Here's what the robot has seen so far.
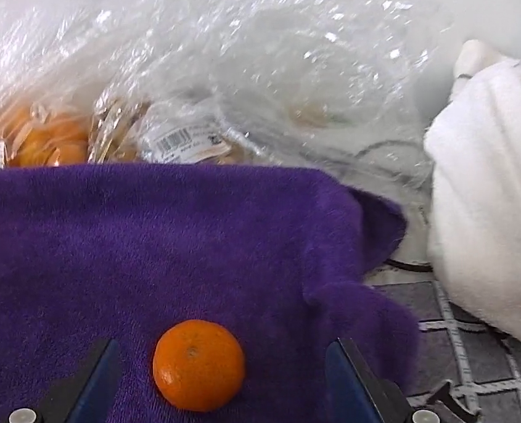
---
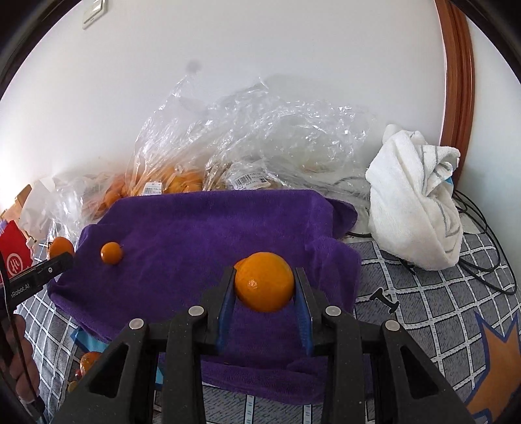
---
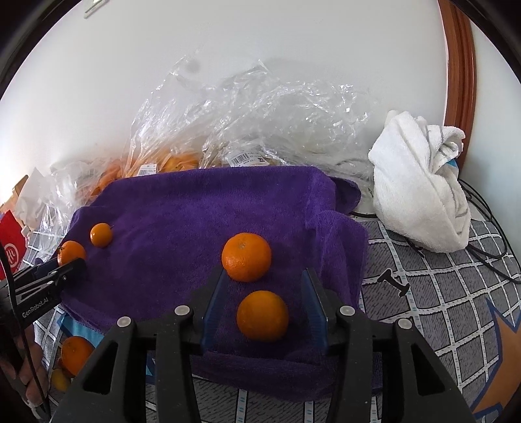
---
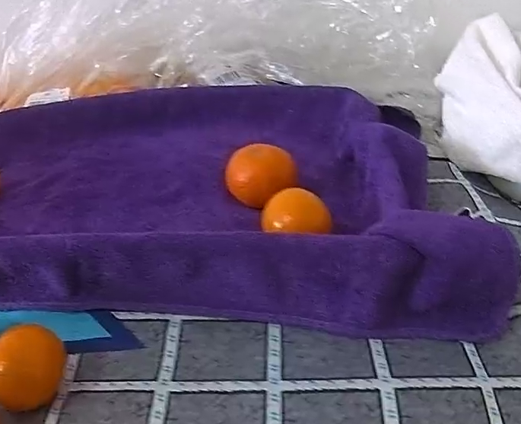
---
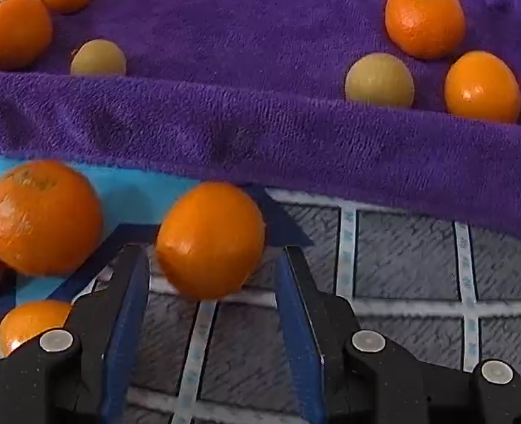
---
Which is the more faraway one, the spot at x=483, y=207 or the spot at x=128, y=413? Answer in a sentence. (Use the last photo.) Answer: The more distant is the spot at x=483, y=207.
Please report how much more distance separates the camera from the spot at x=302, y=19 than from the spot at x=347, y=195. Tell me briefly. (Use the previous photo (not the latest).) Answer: 13.7 cm farther.
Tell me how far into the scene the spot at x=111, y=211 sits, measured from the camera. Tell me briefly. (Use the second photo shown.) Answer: Roughly 26.3 cm from the viewpoint.
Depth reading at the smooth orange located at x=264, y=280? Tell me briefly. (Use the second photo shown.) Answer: Somewhere near 9.7 cm.
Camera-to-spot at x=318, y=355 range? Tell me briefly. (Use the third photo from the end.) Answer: 8.3 cm or so.
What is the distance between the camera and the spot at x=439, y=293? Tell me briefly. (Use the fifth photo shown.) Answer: Roughly 13.6 cm from the viewpoint.
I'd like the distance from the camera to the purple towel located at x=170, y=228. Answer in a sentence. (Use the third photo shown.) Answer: The depth is 21.5 cm.
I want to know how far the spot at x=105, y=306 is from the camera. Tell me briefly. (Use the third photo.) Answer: Depth: 13.7 cm.
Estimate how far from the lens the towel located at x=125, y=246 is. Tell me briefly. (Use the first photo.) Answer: 21.9 cm from the camera.
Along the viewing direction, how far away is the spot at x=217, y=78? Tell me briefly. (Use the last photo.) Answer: Looks like 18.6 cm.
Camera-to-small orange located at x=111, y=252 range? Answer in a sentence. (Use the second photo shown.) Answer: The camera is 20.4 cm from the small orange located at x=111, y=252.
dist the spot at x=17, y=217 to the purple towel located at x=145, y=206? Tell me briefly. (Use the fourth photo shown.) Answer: Approximately 8.6 cm.
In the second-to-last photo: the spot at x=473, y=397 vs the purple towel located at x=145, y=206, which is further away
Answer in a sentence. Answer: The purple towel located at x=145, y=206 lies farther out.
